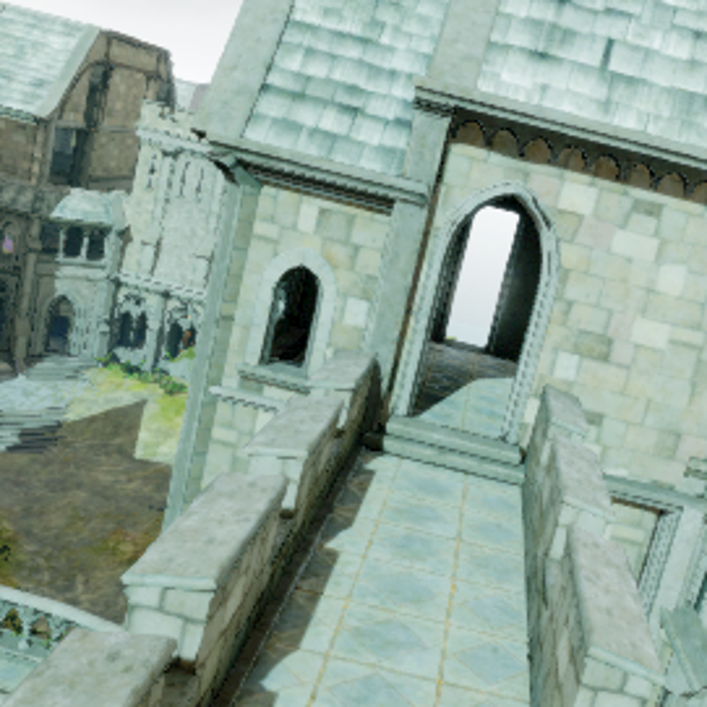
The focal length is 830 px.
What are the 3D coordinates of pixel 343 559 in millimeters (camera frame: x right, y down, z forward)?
(-46, 2453, 10323)

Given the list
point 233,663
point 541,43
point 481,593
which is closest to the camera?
point 233,663

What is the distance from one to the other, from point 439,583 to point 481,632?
1.02m

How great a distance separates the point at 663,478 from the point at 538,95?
6813 millimetres

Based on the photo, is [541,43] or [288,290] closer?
[541,43]

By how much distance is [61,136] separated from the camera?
70617 millimetres

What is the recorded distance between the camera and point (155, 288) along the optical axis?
54.9 metres

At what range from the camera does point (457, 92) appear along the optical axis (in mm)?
12439

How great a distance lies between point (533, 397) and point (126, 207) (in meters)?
45.8

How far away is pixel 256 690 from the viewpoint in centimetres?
782

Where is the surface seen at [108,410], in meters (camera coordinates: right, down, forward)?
(-13.10, 3.03, 49.63)

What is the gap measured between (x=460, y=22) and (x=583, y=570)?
8898 millimetres

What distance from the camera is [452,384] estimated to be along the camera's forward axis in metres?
17.5

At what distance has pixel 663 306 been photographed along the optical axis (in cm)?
1322

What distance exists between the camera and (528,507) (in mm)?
12089

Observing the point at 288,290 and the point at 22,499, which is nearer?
the point at 288,290

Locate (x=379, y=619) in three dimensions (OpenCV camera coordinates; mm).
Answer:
(349, 2842, 9198)

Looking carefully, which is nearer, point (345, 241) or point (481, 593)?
point (481, 593)

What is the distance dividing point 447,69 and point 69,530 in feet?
108

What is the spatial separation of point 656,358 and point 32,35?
5129 centimetres

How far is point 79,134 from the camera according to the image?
56032 millimetres

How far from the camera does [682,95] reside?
483 inches

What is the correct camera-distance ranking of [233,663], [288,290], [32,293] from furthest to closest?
1. [32,293]
2. [288,290]
3. [233,663]
